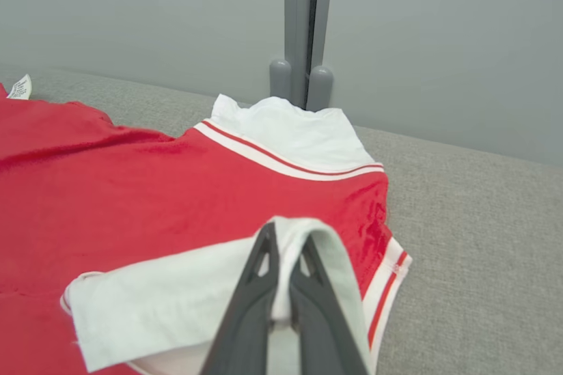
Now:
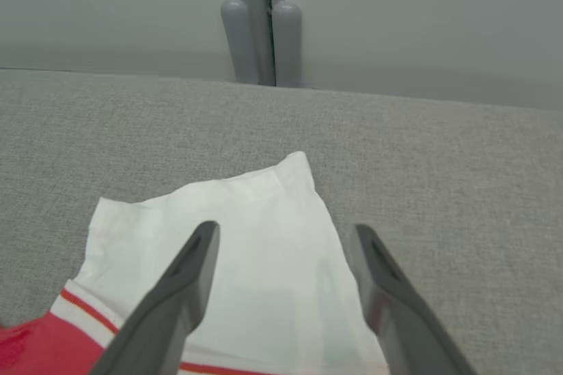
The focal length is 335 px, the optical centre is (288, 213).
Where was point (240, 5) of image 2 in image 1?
[286, 64]
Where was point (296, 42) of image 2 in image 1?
[326, 99]
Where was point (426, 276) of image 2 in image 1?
[413, 243]
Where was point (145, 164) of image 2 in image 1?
hidden
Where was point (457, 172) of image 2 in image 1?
[443, 183]
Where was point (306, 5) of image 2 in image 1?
[338, 70]
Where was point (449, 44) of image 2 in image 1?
[451, 116]
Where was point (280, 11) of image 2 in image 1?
[316, 73]
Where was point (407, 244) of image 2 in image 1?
[401, 221]
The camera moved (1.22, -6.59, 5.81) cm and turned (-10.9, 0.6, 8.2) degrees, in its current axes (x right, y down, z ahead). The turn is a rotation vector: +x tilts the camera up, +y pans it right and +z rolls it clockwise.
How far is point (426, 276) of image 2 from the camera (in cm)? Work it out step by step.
Match in image 1: (413, 243)
Lens distortion: small
Corrected for the turn = (413, 243) rotated by (10.9, -0.6, -8.2) degrees = (408, 161)
Disparity in y = 161 - 276 = -115 px
Pixels from centre = 161 - 213 = -52 px
Depth = (focal length * move down - pixels from centre * move ahead) / disparity = (335 * (-6.59) - (-52) * 5.81) / (-115) = (-2207.65 - (-302.12)) / (-115) = -1905.53 / (-115) = 16.6 cm
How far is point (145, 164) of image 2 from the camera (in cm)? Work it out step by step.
Match in image 1: hidden, so can't triangulate
Depth ~ 20.1 cm
